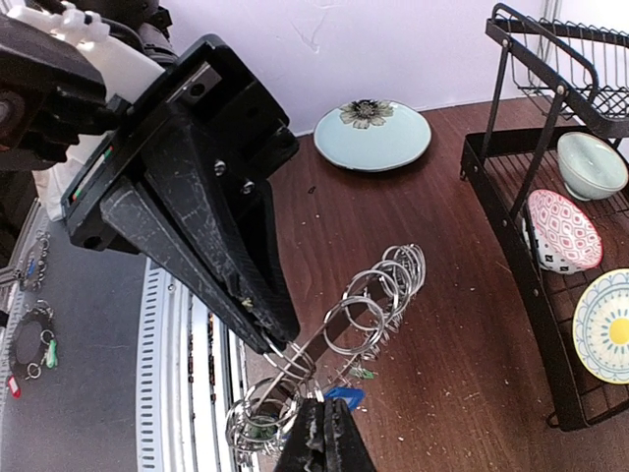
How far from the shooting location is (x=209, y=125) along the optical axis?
121mm

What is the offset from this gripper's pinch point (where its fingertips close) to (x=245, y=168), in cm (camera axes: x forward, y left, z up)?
(4.2, 3.2, 8.1)

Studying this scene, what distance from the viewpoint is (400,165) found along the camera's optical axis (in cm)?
49.3

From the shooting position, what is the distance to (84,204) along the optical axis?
0.349 feet

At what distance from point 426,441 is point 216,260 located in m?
0.311

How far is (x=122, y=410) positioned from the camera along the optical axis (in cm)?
33.9

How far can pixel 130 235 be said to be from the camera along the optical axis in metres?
0.101

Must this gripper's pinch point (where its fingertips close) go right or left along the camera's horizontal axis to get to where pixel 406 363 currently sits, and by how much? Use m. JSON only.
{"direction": "right", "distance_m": 0.094}

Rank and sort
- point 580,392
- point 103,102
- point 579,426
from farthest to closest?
point 580,392, point 579,426, point 103,102

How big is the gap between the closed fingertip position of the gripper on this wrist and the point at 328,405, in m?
0.009

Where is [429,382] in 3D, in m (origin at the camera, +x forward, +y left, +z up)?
(0.321, -0.119, -0.160)

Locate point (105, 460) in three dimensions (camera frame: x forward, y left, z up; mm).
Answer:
(298, 275, -293)

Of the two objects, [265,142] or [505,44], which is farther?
[505,44]

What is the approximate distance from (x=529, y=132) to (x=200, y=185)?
20.12 inches

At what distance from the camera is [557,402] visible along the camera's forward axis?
9.89 inches

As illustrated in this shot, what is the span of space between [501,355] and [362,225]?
24.8 cm

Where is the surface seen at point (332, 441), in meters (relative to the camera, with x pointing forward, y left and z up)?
(0.068, -0.003, -0.049)

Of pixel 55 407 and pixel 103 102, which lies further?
pixel 55 407

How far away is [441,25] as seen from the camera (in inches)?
20.37

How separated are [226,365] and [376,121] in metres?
0.464

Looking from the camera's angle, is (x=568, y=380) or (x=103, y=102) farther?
(x=568, y=380)

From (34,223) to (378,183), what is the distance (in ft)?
2.564

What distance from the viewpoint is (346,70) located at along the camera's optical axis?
573mm

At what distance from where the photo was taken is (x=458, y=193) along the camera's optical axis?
46.2 cm

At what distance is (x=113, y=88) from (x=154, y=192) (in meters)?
0.042

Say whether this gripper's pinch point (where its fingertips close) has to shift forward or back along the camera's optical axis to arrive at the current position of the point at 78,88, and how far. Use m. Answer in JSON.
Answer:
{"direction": "back", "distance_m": 0.028}

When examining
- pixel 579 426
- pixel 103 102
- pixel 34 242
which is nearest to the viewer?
pixel 103 102
